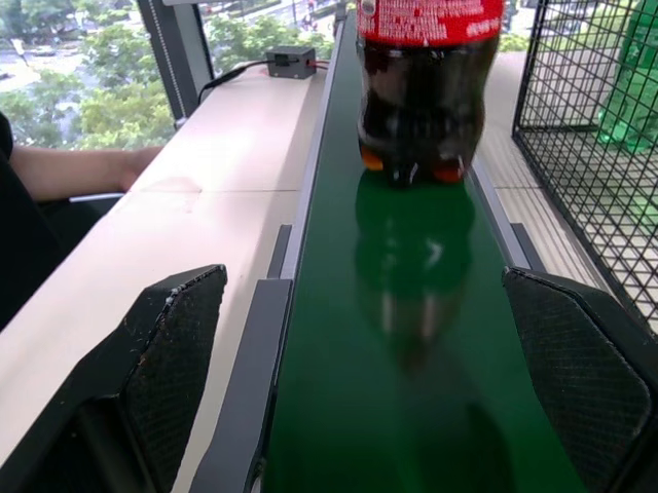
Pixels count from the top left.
Q: What's the range from the camera to the bottle at pixel (427,92)? Answer in millimeters.
A: 172
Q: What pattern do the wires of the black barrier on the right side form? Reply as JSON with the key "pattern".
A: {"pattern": "grid"}
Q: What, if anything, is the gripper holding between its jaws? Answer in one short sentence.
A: The gripper isn't holding anything.
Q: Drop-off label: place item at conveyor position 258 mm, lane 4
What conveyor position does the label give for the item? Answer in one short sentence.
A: The label gives a conveyor position of 258 mm.
Q: Please tell me the depth of the spot at (490,44) as seen from the camera. Answer in millimeters.
A: 163
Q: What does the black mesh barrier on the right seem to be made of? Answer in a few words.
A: Metal wire
